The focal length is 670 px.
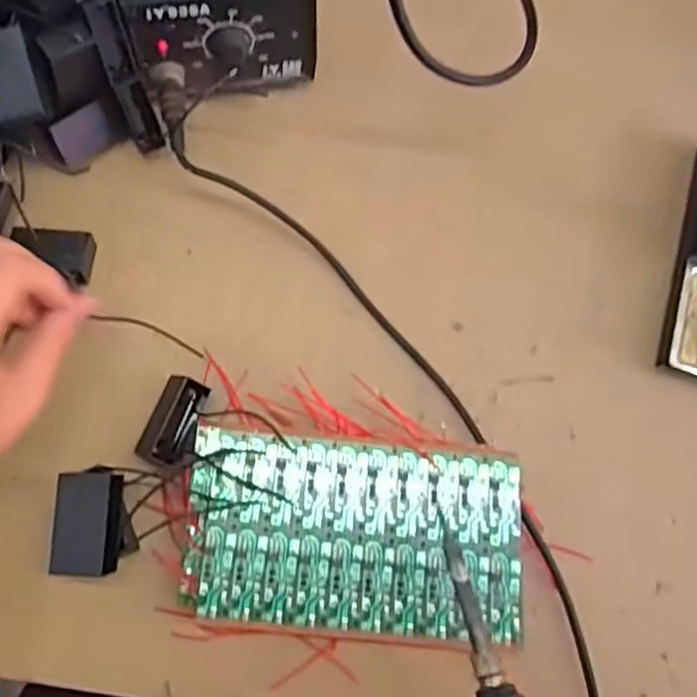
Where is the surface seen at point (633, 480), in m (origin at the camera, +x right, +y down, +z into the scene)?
(0.160, 0.073, 0.406)

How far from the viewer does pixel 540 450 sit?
406mm

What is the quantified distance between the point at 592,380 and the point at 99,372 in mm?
295

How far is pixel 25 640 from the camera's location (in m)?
0.355

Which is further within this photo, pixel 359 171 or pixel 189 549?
pixel 359 171

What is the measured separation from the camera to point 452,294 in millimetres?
425

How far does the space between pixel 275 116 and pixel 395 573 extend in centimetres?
29.4

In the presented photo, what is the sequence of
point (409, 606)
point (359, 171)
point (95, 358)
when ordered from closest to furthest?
1. point (409, 606)
2. point (95, 358)
3. point (359, 171)

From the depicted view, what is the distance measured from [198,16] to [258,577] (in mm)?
309

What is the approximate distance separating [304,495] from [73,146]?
0.814 feet

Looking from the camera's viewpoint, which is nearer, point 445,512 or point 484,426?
point 445,512

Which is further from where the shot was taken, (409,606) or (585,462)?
(585,462)

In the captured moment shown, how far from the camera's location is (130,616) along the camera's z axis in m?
0.365

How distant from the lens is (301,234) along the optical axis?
42.5 cm

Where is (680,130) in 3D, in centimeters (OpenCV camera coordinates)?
(21.8, -14.6, 45.6)

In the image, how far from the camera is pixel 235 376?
0.400 meters

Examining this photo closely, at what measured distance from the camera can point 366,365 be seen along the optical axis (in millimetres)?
404

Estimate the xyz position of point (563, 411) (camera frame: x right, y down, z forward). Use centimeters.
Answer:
(12.6, 3.5, 41.5)

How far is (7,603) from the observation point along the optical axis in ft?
1.174

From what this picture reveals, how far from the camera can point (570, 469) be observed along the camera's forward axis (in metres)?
0.406

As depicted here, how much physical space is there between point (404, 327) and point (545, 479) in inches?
4.61

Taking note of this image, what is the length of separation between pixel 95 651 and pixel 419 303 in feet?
0.871

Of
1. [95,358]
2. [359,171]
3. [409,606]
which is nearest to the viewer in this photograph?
[409,606]
